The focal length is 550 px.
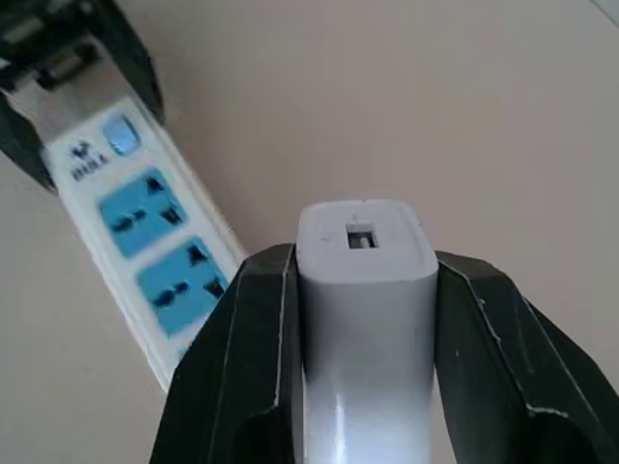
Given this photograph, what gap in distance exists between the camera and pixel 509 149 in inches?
11.06

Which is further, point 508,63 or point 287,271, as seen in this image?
point 508,63

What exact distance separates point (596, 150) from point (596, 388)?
0.253m

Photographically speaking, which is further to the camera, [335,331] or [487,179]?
[487,179]

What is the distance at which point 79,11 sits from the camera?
0.862 feet

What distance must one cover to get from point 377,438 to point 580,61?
272 millimetres

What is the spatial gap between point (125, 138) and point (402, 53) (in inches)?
6.03

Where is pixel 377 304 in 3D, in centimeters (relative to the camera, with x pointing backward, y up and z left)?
(-8.4, -1.1, -1.0)

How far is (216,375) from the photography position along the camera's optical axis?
0.209 ft

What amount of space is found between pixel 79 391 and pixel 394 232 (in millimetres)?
217

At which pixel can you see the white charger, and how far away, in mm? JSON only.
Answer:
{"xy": [363, 338], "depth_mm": 87}

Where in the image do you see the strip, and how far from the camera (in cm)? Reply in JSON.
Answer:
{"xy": [150, 254], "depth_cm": 23.9}

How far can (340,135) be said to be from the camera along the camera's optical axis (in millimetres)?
285

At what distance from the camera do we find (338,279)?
8.4 centimetres

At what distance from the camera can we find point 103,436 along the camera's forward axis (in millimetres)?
254

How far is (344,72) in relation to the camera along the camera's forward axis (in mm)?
295

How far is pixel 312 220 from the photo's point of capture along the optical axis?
99mm

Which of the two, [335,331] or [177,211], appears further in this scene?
[177,211]

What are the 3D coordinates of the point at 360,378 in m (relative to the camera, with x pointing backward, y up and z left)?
(-0.090, -0.024, -0.008)
